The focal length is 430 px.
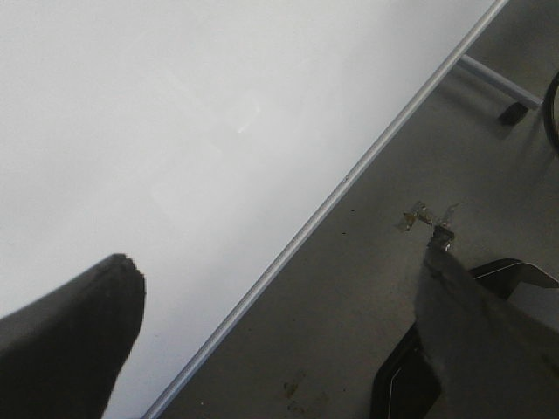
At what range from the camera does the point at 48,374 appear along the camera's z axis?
2.96 inches

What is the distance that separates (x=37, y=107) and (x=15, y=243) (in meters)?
0.095

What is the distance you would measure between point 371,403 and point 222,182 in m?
0.854

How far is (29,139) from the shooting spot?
0.275 m

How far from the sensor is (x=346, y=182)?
48.4cm

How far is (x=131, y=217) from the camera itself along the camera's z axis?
1.115 feet

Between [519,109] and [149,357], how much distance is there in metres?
1.149

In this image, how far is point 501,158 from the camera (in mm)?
1162

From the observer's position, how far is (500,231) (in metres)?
1.104

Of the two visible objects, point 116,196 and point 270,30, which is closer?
point 116,196

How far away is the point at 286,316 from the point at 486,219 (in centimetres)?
57.2

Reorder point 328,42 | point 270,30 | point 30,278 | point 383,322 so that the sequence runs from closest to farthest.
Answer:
1. point 30,278
2. point 270,30
3. point 328,42
4. point 383,322

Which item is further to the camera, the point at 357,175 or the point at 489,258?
the point at 489,258

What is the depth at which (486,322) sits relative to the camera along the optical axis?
3.21 inches

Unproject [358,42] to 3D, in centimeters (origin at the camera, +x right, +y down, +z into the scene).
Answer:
(7.5, -14.1, 41.1)

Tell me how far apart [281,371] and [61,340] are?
1065 mm

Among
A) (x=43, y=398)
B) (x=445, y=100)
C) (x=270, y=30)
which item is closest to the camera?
(x=43, y=398)

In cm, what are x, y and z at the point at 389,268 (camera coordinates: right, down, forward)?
(28.3, 20.2, 110.5)

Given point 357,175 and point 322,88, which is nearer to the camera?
point 322,88

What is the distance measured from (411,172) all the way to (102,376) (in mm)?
1155

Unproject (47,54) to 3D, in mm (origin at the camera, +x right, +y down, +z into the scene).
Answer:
(-142, -83, 264)

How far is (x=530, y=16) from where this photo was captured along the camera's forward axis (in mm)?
1256

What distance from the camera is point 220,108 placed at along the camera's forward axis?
0.351 metres
